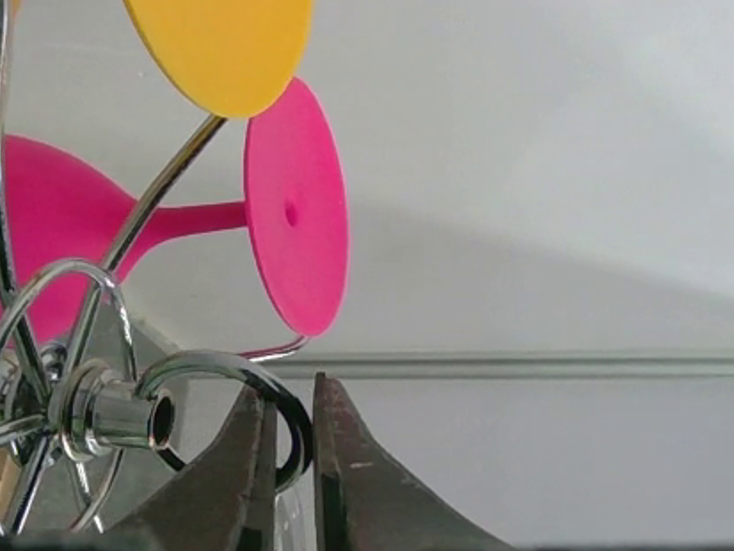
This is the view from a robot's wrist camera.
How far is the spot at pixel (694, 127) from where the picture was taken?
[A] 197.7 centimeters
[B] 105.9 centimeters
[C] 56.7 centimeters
[C]
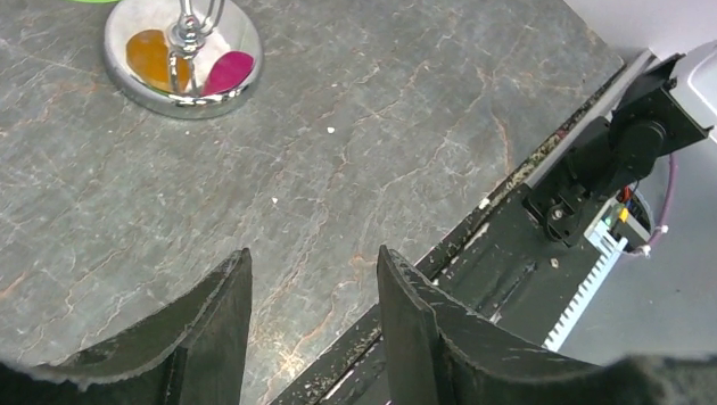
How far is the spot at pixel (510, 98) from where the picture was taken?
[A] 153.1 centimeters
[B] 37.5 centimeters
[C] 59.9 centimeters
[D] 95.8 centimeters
[C]
